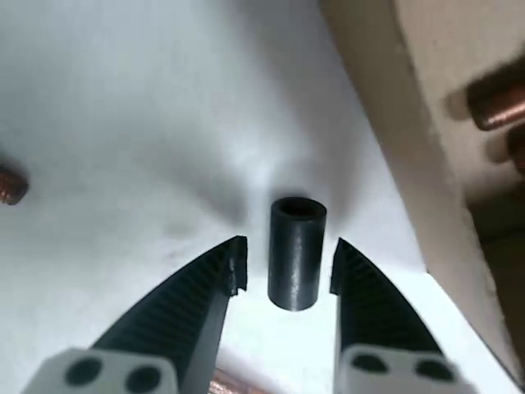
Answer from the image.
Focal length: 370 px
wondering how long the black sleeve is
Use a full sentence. From one end to the other, the black sleeve is roughly 3.6 centimeters.
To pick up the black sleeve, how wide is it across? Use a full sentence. The width across the black sleeve works out to 1.6 centimeters.
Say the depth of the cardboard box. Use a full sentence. The scene depth at the cardboard box is 9.4 centimeters.
